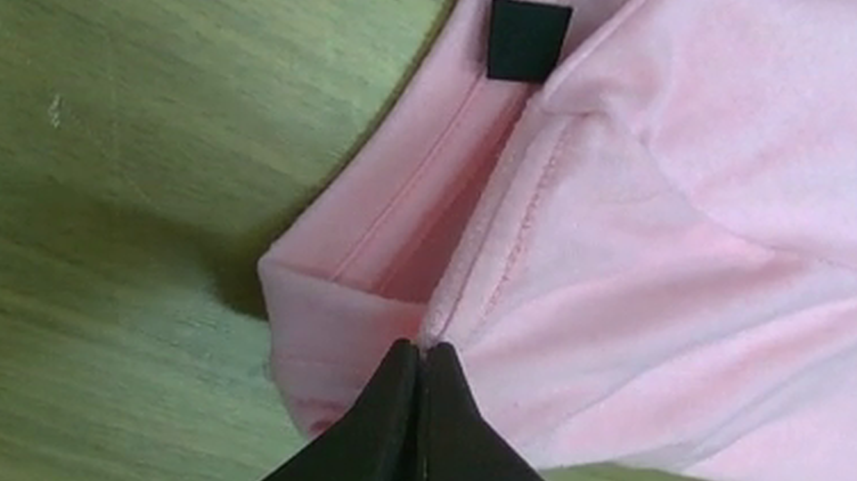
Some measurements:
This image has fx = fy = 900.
Q1. Does a leftward nudge carry the cloth at x=821, y=238 away from the centre or toward the centre of the image?
a) away from the centre
b) toward the centre
A1. b) toward the centre

Q2. For the cloth at x=821, y=238 to come early in a sideways sweep across the picture, which side should the sweep start on, right or left?
a) right
b) left
A2. a) right

